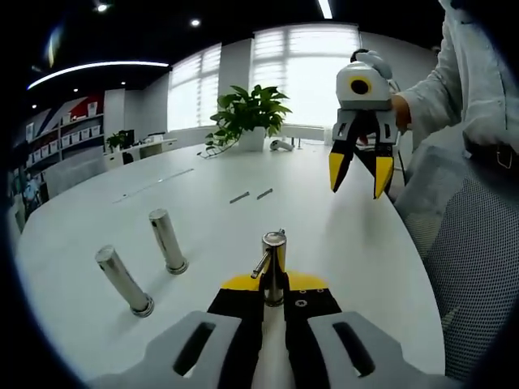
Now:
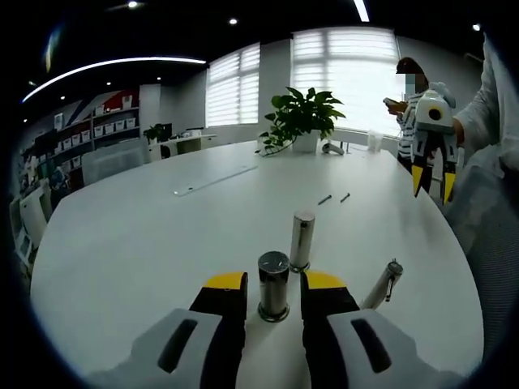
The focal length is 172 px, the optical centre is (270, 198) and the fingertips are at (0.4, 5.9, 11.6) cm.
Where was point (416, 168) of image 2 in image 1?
[334, 156]
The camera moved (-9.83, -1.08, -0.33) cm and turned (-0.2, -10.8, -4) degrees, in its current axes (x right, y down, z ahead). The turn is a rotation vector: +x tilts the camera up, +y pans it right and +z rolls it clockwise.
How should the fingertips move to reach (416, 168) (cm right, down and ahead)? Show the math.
In image 1: (334, 156)
Lens distortion: too large to triangulate
Depth ≈ 20.0 cm
Right of the camera ≈ 23.5 cm
Down from the camera ≈ -4.7 cm
Offset = (right, down, depth) - fingertips = (23.5, -4.7, 20.0) - (0.4, 5.9, 11.6) = (23.1, -10.6, 8.4) cm
Would the fingertips close on that exact spot? no
